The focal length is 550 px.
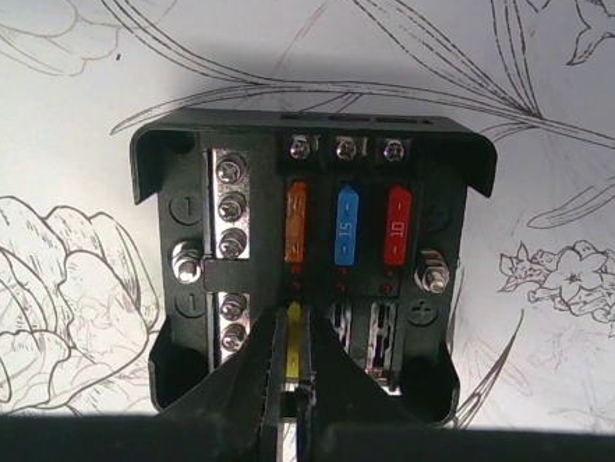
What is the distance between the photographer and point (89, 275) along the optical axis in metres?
0.179

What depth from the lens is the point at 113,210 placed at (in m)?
0.172

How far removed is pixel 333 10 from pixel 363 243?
64 millimetres

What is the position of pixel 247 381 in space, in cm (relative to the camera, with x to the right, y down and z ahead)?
(-1.0, 2.5, 9.0)

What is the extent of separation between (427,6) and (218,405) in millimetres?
122

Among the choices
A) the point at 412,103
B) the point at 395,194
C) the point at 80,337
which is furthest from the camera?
the point at 80,337

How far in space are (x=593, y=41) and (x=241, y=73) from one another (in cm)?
9.8

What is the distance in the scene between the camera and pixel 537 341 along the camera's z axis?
0.186 m

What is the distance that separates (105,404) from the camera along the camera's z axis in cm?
19.6

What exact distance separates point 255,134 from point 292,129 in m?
0.011

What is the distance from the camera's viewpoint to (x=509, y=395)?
19.3cm

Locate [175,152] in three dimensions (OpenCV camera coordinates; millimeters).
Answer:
(-34, -20, 140)

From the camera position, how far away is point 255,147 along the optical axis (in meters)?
0.137

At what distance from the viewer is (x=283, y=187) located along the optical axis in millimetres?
141

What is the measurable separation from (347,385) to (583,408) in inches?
5.72

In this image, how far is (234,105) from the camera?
161mm

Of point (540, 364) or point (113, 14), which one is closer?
point (113, 14)

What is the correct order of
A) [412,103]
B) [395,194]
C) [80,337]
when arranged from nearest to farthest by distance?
[395,194]
[412,103]
[80,337]

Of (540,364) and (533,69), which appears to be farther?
(540,364)

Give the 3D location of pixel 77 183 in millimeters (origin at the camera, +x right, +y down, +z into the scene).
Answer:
(-71, -15, 169)

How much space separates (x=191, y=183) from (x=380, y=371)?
77 millimetres

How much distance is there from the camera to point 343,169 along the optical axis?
0.463ft

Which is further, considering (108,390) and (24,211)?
(108,390)
